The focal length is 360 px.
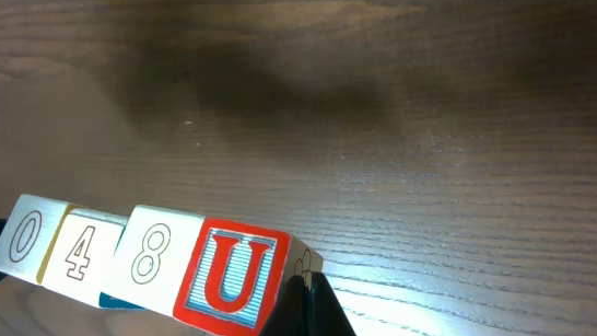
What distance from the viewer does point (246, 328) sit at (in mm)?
89

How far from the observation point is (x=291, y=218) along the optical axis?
0.731ft

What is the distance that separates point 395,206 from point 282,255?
0.118m

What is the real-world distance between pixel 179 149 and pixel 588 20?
0.802 feet

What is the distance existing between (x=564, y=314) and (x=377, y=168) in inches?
4.45

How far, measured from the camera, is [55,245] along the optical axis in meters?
0.128

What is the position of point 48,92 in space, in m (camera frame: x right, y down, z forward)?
(-0.225, -0.068, 0.318)

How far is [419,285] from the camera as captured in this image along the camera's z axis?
0.632ft

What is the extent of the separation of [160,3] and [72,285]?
21.8cm

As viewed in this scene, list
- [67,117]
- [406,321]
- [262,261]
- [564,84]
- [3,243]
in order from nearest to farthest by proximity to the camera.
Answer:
1. [262,261]
2. [3,243]
3. [564,84]
4. [406,321]
5. [67,117]

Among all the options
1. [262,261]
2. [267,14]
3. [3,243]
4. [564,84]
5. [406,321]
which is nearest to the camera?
[262,261]

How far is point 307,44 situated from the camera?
0.708ft

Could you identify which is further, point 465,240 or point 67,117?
point 67,117

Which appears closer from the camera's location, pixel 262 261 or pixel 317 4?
pixel 262 261

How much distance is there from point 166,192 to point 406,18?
0.199 m

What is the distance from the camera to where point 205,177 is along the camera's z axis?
0.817ft

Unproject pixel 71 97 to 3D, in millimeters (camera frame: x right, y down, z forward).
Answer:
(-196, -61, 306)

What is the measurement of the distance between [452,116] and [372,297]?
0.359 ft

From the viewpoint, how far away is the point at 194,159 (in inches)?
9.95

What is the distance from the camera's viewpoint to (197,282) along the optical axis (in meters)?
0.098

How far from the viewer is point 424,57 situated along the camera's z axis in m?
0.189

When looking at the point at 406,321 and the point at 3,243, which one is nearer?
the point at 3,243

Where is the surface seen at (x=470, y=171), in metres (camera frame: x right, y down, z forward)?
(0.088, 0.002, 0.181)
